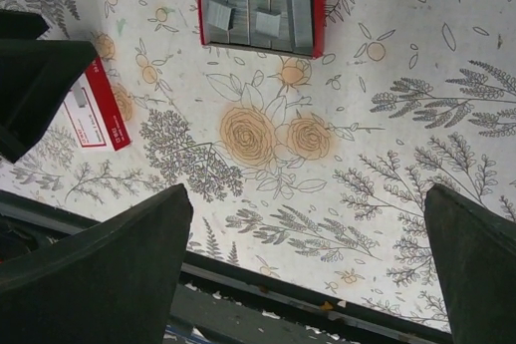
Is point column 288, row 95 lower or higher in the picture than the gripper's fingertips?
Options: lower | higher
higher
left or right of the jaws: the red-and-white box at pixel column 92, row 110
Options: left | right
left
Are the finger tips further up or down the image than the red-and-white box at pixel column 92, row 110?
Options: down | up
down
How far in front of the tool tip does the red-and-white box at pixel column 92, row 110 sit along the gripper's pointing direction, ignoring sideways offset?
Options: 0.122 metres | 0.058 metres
0.122 metres
